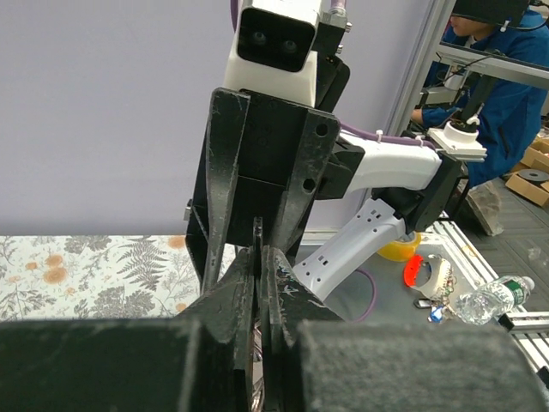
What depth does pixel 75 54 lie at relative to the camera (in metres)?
0.59

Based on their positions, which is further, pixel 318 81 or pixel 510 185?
pixel 510 185

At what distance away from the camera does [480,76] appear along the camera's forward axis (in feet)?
3.92

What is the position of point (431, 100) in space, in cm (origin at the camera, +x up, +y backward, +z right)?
(24.7, -86.9, 36.9)

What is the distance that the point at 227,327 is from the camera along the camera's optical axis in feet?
0.23

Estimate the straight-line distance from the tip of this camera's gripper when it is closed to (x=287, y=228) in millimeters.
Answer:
52

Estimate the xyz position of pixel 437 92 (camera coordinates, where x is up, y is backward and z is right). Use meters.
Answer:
(0.268, -0.872, 0.382)

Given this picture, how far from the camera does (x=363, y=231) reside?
54.4 centimetres

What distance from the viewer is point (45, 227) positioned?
2.524 feet

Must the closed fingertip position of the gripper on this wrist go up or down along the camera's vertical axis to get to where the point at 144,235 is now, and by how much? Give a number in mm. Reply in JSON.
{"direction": "down", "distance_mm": 44}

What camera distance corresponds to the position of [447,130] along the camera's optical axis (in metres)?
1.32

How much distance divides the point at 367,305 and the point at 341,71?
543 mm

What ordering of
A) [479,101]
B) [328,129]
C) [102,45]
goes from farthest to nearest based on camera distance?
[479,101] > [102,45] > [328,129]

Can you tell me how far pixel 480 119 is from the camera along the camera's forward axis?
1390 millimetres

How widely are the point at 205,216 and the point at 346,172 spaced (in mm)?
165

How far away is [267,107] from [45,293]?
626 millimetres

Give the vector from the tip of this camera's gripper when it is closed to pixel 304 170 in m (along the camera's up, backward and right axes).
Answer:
(0.041, -0.062, 0.022)

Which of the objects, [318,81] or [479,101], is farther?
[479,101]

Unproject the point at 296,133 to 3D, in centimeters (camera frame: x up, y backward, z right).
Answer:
(4.3, -22.2, 1.3)

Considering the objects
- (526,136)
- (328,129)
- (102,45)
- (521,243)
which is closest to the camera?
(328,129)

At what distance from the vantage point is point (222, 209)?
0.20 meters

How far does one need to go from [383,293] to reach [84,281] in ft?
1.93

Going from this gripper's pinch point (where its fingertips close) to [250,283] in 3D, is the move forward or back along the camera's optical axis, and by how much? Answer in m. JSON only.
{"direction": "back", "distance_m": 0.045}

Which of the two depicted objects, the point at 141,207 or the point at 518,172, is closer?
the point at 141,207

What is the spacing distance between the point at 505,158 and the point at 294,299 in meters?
1.67

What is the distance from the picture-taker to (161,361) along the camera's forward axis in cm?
3.1

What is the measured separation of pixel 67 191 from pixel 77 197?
0.073 feet
